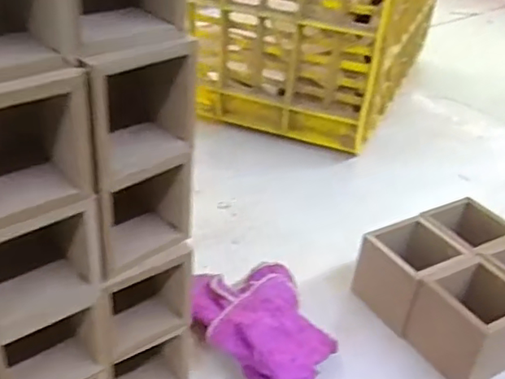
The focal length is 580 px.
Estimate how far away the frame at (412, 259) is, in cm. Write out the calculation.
Edges: (430, 224), (367, 305)
Physical span ≈ 8.3 cm
Span in the image = √((430 - 367)² + (305 - 224)²) = 103 px
Distance = focal length · physical span / span in the image = 580 · 8.3 / 103 = 46.7 cm
